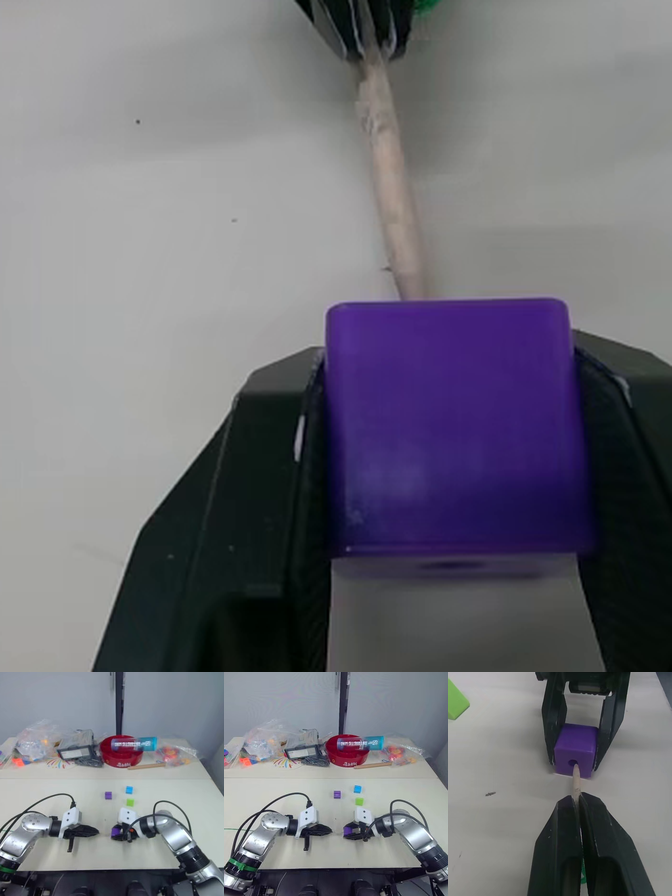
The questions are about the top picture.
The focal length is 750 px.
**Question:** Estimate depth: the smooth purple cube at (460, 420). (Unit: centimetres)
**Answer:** 8.0 cm

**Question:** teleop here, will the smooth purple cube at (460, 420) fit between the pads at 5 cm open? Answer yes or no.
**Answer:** yes

